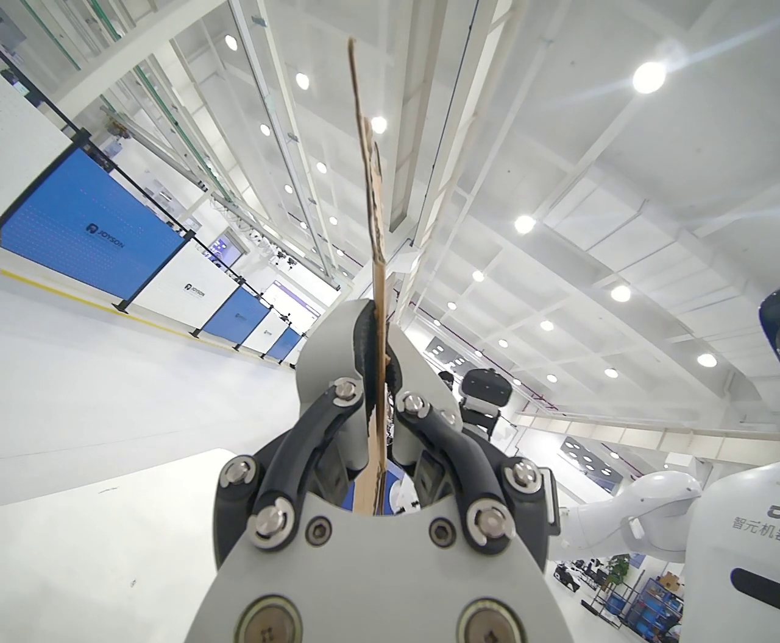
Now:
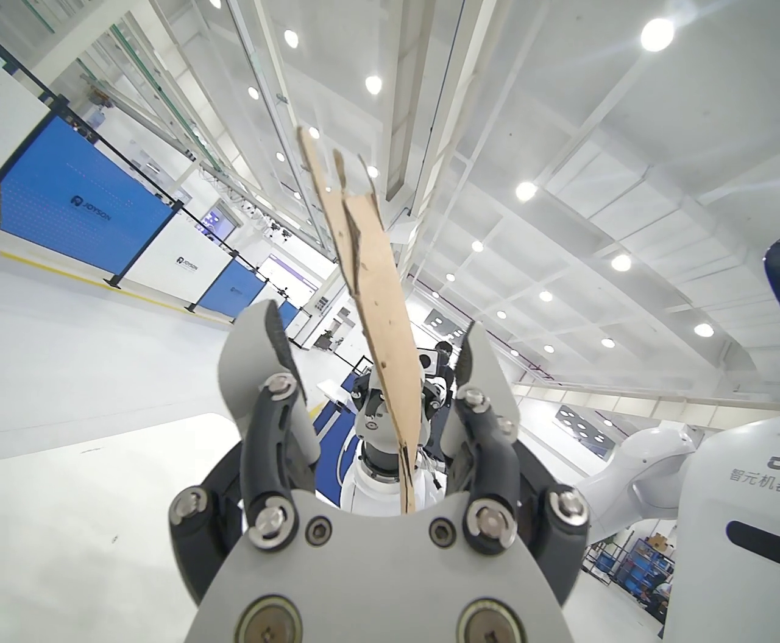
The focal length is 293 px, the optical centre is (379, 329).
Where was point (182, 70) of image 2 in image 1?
[198, 107]
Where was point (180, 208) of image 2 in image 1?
[192, 237]
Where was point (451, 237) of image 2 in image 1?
[453, 266]
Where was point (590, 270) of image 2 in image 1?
[590, 300]
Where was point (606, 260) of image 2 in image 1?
[605, 291]
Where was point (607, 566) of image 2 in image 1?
[617, 608]
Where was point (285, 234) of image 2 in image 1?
[290, 262]
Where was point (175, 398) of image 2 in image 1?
[175, 425]
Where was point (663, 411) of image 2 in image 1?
[670, 443]
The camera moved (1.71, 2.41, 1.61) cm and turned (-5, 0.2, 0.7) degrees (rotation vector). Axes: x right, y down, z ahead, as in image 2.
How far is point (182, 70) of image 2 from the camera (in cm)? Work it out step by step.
In image 1: (198, 107)
Lens distortion: too large to triangulate
Depth by eye: about 437.5 cm
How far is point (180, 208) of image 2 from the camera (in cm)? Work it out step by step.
In image 1: (192, 237)
Lens distortion: small
With the camera's turn undone = (192, 237) rotated by (5, -0.2, -0.7) degrees = (183, 210)
Disparity in x = 183 - 180 = 3 px, too small to triangulate
Depth by eye: about 314.7 cm
